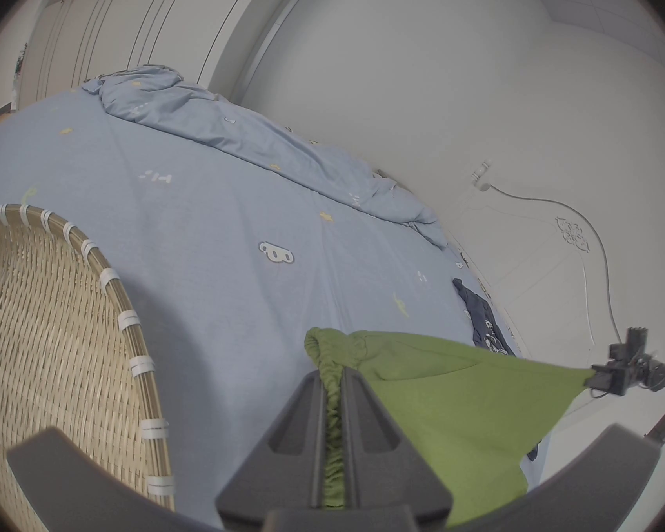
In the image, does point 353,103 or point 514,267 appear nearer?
point 514,267

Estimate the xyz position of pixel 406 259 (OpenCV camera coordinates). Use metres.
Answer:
(0.204, -0.019, 0.539)

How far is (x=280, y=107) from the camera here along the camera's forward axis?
44.06 inches

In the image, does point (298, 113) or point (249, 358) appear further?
point (298, 113)

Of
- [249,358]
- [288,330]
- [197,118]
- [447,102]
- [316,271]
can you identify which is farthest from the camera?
[447,102]

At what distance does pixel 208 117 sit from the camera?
0.381 m

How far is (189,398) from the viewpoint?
11.5 cm

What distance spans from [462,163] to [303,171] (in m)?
1.352

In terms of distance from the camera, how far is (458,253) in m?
1.064

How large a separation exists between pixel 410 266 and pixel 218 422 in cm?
51.4

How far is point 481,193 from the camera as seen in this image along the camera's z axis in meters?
1.061

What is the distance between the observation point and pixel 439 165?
55.84 inches

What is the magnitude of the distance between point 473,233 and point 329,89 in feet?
4.246

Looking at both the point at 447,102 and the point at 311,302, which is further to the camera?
the point at 447,102

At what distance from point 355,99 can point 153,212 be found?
4.845ft

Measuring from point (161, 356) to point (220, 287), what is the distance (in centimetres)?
8.8

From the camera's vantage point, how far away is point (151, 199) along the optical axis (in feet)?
0.674

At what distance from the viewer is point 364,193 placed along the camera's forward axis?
594mm

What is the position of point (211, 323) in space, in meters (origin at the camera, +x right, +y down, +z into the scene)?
(-0.111, 0.052, 0.165)

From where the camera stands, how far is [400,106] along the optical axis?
1.188 meters

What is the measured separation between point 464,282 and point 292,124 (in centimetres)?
141.0

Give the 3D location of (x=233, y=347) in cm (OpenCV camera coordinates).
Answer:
(-8.8, 7.2, 16.3)

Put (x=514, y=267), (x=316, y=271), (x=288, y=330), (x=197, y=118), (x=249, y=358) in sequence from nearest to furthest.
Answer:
(x=249, y=358), (x=288, y=330), (x=316, y=271), (x=197, y=118), (x=514, y=267)
